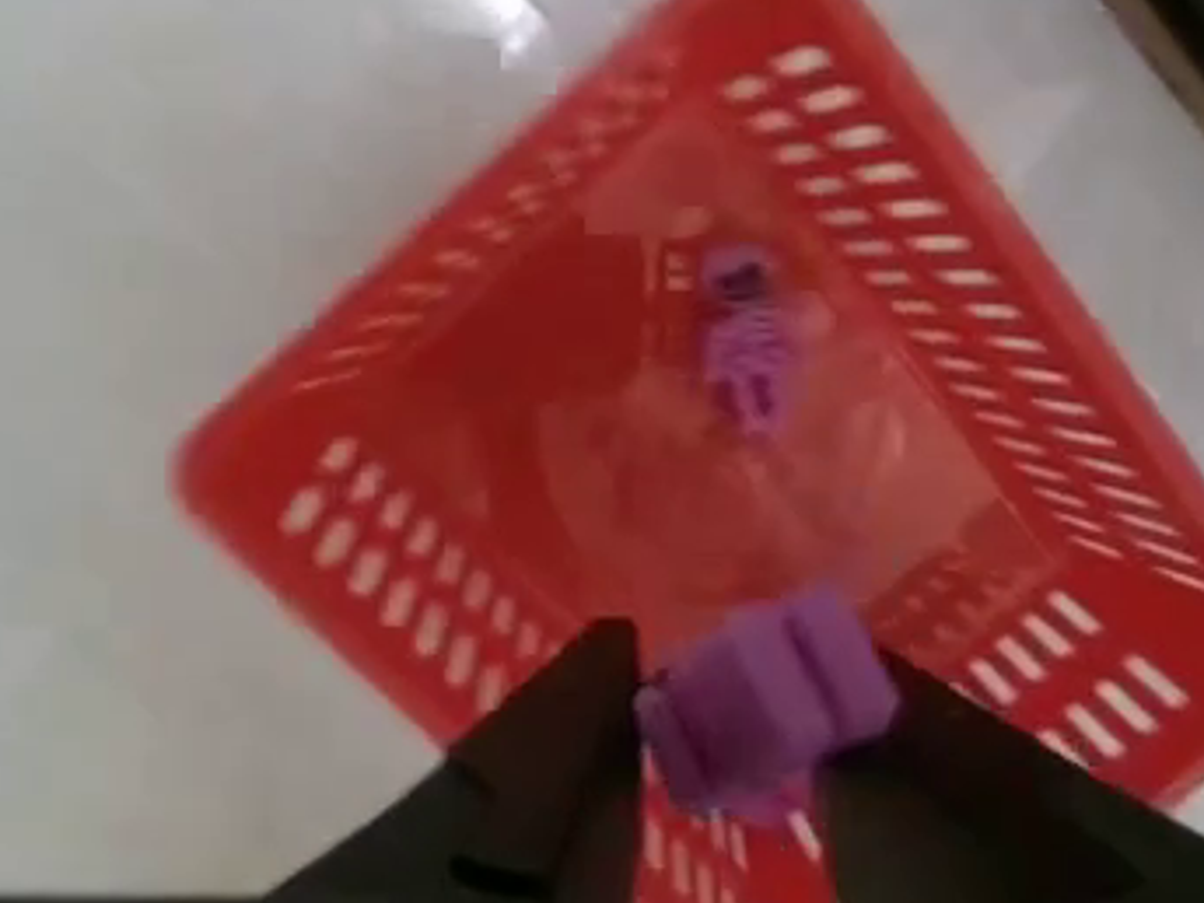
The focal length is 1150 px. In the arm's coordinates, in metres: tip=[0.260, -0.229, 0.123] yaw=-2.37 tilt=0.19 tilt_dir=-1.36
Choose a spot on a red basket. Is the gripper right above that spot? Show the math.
Red basket: pixel (407, 421)
Where the gripper would land: (725, 671)
Gap right in the image ≈ -0.039 m
Gap up in the image ≈ 0.007 m
Image right, in the arm's axes = (cos(yaw), sin(yaw)) = (cos(-2.37), sin(-2.37)) = (-0.717, -0.697)
Image up, in the arm's axes = (-sin(yaw), cos(yaw)) = (0.697, -0.717)
Move = gap right * image right + gap up * image up = -0.039 * (-0.717, -0.697) + 0.007 * (0.697, -0.717) = (0.033, 0.022) m
New position = tip + move = (0.260, -0.229) + (0.033, 0.022) = (0.293, -0.207) m
Distance to move = sqrt(0.033^2 + 0.022^2) = 0.040 m
Lined up (within 0.02 m)? 0.040 >= 0.02, so no
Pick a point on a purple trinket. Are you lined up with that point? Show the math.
Purple trinket: pixel (761, 701)
Where the gripper would land: (725, 671)
Gap right in the image ≈ -0.003 m
Gap up in the image ≈ 0.007 m, after correcting for the viewing angle (in raw pixels, the point is below the landing spot)
Image right, in the arm's axes = (cos(yaw), sin(yaw)) = (cos(-2.37), sin(-2.37)) = (-0.717, -0.697)
Image up, in the arm's axes = (-sin(yaw), cos(yaw)) = (0.697, -0.717)
Move = gap right * image right + gap up * image up = -0.003 * (-0.717, -0.697) + 0.007 * (0.697, -0.717) = (0.007, -0.003) m
New position = tip + move = (0.260, -0.229) + (0.007, -0.003) = (0.267, -0.232) m
Distance to move = sqrt(0.007^2 + (-0.003)^2) = 0.008 m
Lined up (within 0.02 m)? 0.008 < 0.02, so yes
